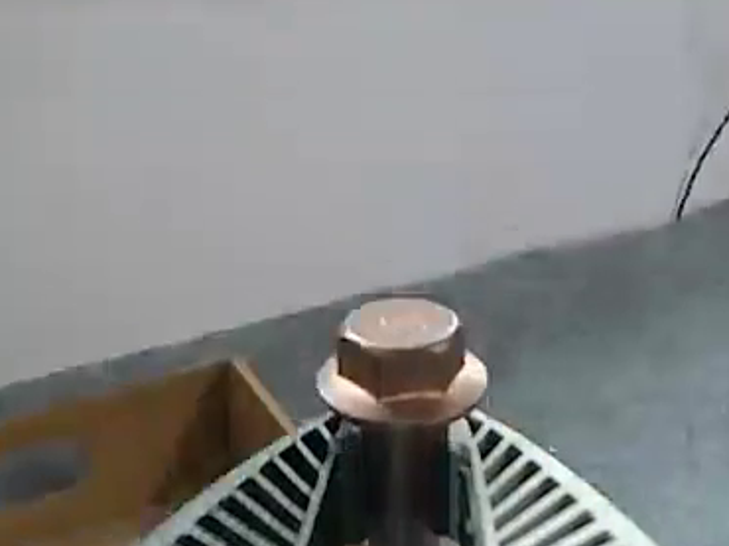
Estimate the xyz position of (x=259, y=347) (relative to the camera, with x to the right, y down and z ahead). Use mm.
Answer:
(-61, 44, 521)

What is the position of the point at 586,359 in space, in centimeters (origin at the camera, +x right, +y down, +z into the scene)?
(13.1, 5.1, 51.9)

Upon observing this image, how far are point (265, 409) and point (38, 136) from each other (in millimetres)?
180

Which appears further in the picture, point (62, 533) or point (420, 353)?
point (62, 533)

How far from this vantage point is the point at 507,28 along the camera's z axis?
54.8 centimetres

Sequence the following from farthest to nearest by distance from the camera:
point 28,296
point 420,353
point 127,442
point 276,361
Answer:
point 276,361 → point 28,296 → point 127,442 → point 420,353

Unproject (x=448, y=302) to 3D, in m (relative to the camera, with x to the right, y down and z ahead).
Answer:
(0.055, 0.019, 0.575)

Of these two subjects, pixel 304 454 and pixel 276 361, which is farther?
pixel 276 361

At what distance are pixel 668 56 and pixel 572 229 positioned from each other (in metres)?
0.140

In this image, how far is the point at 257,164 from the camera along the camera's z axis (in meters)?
0.502

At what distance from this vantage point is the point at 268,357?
51.3cm

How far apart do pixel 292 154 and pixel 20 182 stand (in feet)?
0.471

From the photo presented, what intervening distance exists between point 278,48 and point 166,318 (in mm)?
164

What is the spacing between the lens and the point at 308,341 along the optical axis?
0.528 m

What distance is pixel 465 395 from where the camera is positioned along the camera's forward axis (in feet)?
0.377

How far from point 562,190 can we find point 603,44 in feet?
0.338

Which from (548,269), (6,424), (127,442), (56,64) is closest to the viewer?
(6,424)

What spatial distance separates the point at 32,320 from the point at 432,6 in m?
0.279

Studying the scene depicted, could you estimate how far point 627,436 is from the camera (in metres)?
0.456

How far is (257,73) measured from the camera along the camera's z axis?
48.0 cm

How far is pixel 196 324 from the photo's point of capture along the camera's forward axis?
525 millimetres

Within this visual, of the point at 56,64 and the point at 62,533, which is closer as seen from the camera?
the point at 62,533

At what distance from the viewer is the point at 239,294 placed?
53.2cm
